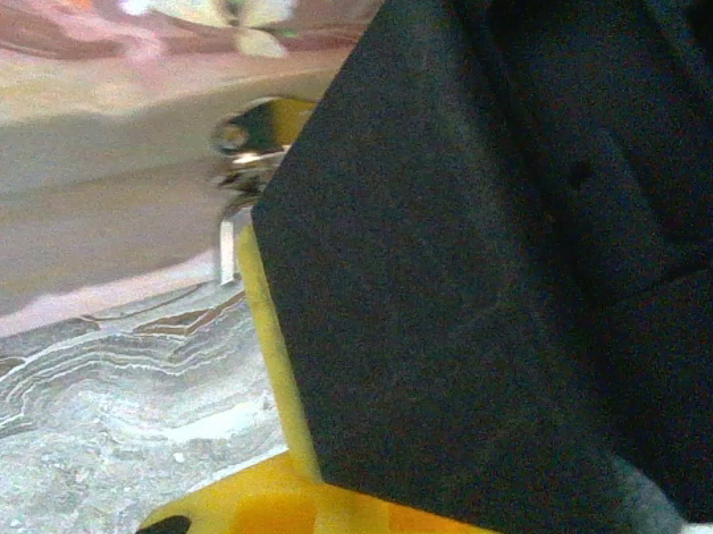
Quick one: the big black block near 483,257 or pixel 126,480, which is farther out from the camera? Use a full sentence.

Of pixel 126,480 and the big black block near 483,257, the one sitting further away is pixel 126,480.

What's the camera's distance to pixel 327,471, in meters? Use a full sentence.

Relative to the camera, pixel 327,471 sits at a depth of 0.061 m.

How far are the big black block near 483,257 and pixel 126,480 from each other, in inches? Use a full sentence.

Measured in 3D, the distance from the big black block near 483,257 to pixel 126,480 is 5.0 in.

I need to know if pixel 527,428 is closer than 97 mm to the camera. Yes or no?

yes

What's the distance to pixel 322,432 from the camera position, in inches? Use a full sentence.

Pixel 322,432 lies at roughly 2.4 in from the camera.

